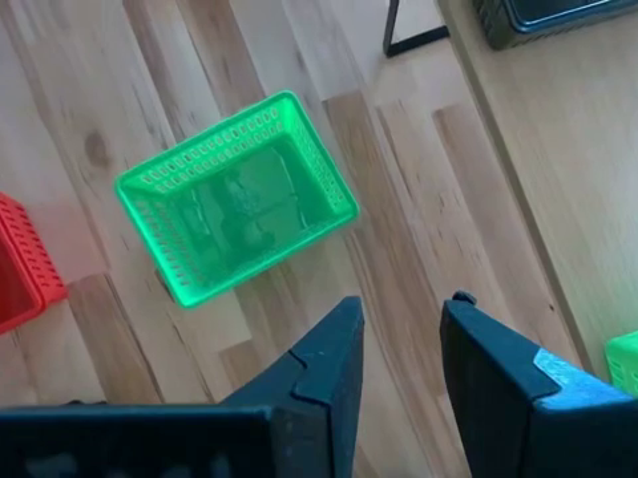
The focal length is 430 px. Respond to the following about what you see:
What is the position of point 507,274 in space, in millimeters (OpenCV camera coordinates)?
(181, 34, 397)

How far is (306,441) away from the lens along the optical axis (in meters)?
0.043

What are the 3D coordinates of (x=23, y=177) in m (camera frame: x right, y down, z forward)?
(-0.251, -0.053, 0.395)

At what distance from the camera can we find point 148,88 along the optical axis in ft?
1.310

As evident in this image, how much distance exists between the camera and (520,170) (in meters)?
0.243

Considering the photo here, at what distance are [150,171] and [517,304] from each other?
34.2 cm

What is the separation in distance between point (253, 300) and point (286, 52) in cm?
22.9

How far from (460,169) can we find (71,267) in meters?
0.357

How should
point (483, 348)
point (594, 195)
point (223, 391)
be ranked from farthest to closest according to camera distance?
point (223, 391)
point (594, 195)
point (483, 348)

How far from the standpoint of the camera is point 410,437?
1.277 feet

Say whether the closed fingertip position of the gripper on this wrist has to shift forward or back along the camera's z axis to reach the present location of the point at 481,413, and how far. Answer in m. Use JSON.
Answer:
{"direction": "back", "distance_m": 0.031}

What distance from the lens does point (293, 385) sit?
0.063 meters

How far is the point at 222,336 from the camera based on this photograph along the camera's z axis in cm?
39.0

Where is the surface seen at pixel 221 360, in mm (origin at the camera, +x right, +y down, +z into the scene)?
(-84, 107, 389)

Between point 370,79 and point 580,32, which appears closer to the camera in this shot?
point 580,32

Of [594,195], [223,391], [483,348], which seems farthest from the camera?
[223,391]

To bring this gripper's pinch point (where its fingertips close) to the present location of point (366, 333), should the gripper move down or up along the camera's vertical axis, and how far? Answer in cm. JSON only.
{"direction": "down", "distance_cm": 6.8}

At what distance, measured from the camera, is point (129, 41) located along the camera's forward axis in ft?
1.316

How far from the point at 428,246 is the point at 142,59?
30.8 centimetres

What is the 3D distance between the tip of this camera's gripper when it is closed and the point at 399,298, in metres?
0.294

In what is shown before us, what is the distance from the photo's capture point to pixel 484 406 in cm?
7.5

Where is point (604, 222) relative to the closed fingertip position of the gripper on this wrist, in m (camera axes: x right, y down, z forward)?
(0.150, -0.029, 0.137)

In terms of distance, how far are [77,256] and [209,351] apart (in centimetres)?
13.8

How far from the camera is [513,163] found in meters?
0.244

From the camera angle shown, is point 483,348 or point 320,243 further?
point 320,243

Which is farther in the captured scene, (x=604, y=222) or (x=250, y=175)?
(x=250, y=175)

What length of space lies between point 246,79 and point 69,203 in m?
0.188
